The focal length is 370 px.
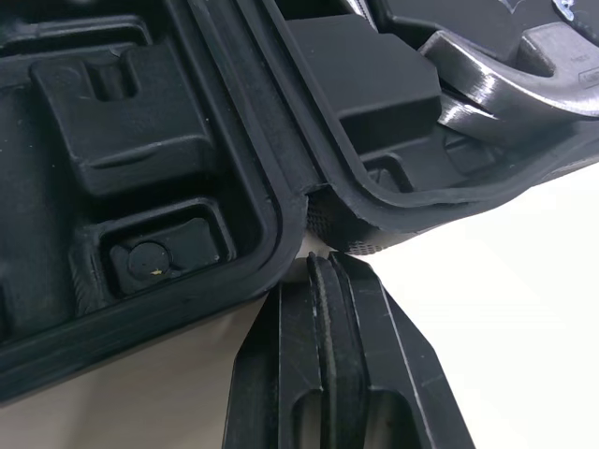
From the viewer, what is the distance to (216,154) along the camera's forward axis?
0.275 ft

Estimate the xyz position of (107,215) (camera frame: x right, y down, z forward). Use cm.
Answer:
(-4.5, -0.2, 8.6)

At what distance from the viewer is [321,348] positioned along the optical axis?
0.062 m

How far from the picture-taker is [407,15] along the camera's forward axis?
0.110 m

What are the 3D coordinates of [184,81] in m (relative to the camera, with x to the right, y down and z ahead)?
(-0.028, -0.034, 0.088)

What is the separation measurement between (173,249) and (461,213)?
0.070 metres

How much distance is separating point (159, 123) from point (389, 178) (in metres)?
0.063

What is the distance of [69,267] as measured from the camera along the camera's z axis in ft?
0.261

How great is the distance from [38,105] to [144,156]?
0.096 ft

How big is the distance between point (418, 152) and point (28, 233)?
0.333 ft

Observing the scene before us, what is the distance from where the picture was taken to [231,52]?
0.090 m

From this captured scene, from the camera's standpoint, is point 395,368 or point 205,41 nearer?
point 395,368

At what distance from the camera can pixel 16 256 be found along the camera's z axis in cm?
7.6

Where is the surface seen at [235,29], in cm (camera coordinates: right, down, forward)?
(-1.7, -5.0, 9.3)

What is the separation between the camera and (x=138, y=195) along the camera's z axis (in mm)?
85

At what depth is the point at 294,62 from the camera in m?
0.089

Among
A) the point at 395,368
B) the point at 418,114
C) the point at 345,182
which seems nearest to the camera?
the point at 395,368

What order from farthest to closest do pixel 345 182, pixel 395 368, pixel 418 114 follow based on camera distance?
1. pixel 418 114
2. pixel 345 182
3. pixel 395 368

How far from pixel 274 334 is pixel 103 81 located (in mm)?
71

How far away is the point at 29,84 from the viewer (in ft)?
0.295

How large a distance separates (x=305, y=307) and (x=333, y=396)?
17mm

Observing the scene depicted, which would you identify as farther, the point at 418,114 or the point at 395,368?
the point at 418,114
